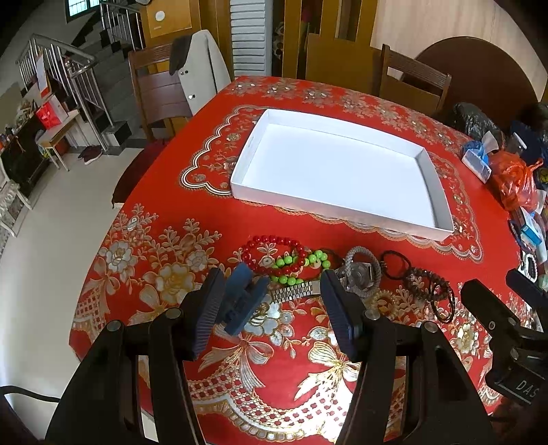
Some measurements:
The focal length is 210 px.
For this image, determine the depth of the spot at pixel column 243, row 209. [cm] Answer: Depth: 28.1 cm.
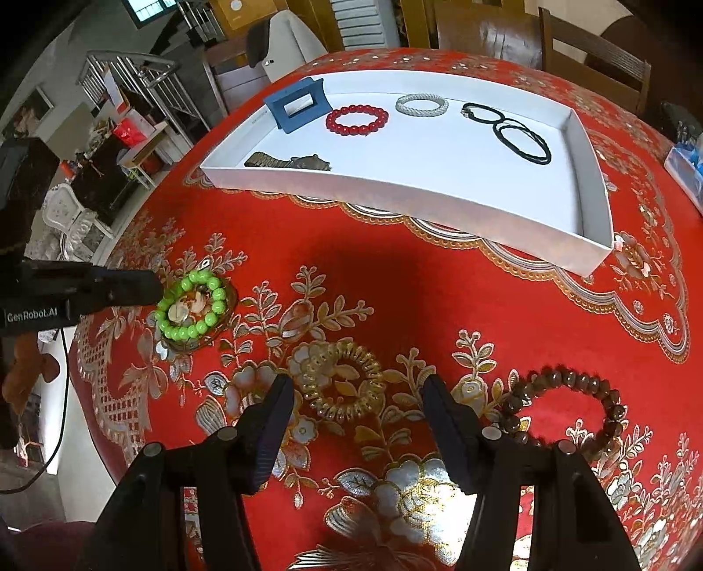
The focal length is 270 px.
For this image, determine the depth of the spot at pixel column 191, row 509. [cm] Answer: Depth: 12.0 cm.
